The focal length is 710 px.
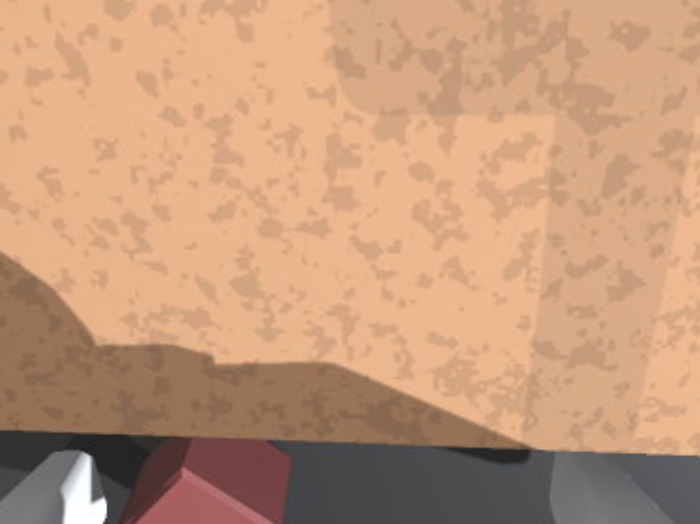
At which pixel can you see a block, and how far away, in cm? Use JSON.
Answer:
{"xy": [206, 503], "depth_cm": 11.5}

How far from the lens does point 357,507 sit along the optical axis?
0.141 metres

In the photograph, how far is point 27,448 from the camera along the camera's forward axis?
5.37 inches

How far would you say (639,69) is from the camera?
0.080 meters

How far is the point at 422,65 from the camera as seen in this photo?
8.1 cm
